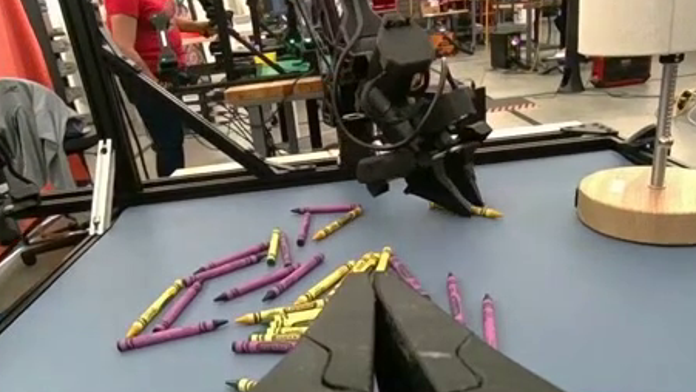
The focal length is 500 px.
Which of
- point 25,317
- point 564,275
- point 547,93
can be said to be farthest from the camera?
point 547,93

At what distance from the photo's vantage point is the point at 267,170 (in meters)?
0.773

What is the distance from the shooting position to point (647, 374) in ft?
1.049

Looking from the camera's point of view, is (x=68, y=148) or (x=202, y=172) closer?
(x=202, y=172)

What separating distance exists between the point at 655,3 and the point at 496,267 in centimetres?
24.3

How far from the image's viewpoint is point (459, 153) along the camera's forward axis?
1.968ft

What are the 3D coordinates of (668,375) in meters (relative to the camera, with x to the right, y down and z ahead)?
(0.200, 0.112, 0.317)

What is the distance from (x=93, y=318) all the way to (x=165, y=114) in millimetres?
1297

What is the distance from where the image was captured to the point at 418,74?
569 millimetres

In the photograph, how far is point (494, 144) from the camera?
0.809 m

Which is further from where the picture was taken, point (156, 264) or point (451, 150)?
point (451, 150)

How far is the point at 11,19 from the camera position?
2882 millimetres

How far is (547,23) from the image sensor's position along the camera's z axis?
196.32 inches

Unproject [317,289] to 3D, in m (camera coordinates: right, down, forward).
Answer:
(-0.028, 0.084, 0.450)

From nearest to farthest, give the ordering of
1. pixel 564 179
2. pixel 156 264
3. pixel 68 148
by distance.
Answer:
pixel 156 264
pixel 564 179
pixel 68 148

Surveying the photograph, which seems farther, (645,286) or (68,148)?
(68,148)

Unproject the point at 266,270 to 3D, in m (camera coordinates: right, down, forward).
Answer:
(-0.083, 0.076, 0.506)

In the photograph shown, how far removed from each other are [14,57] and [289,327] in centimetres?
321.3

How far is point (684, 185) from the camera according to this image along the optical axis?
0.508 metres

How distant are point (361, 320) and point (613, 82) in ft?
18.634

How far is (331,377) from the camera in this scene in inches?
2.47

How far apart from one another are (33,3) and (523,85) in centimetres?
408.3

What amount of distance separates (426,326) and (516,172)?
671 mm
